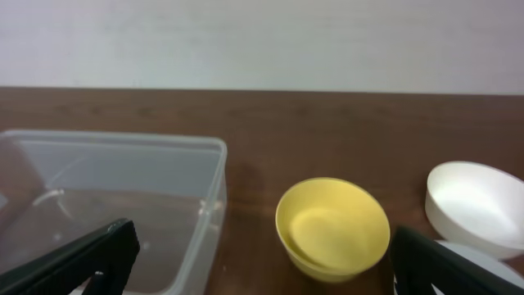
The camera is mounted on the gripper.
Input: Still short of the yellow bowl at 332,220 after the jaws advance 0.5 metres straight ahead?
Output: Nope.
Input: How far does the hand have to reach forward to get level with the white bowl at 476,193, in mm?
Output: Around 214 millimetres.
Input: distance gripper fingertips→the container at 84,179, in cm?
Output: Around 39.0 centimetres.
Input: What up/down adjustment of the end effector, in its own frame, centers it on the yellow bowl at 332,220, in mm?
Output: 149 millimetres down.
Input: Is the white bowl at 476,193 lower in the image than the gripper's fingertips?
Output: Nope.
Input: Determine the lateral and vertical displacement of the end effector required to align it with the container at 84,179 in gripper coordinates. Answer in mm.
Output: 259 millimetres to the left, then 133 millimetres down.
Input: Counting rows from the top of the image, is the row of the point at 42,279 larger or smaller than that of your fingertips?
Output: Larger.
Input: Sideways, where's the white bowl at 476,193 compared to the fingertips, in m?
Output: 0.279 metres to the right.
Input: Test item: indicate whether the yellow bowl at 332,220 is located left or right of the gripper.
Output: Right.
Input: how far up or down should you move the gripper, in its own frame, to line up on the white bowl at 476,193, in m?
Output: 0.126 metres down.
